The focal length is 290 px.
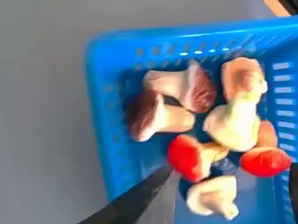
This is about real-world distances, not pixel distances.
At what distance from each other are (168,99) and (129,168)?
43 mm

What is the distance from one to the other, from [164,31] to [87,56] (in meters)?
0.03

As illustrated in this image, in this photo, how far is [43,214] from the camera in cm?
17.7

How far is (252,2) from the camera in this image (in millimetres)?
179

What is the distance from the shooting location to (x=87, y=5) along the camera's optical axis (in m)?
0.17

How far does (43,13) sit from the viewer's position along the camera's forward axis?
0.557ft

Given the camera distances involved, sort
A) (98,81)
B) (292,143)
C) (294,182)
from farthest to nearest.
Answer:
(292,143)
(98,81)
(294,182)

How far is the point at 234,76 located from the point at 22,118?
0.12m

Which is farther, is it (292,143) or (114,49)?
(292,143)

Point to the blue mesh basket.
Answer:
[218, 140]

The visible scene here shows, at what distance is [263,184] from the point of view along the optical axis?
0.18 m

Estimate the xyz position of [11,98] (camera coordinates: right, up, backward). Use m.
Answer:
(-0.072, 0.006, -0.172)

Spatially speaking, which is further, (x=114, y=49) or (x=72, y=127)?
(x=72, y=127)

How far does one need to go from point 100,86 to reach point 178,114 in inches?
1.98

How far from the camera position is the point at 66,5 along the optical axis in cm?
17.1

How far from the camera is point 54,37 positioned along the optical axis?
0.562ft

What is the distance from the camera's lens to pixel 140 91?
0.17 metres

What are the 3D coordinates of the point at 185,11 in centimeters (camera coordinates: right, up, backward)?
(2.2, 6.0, -17.6)
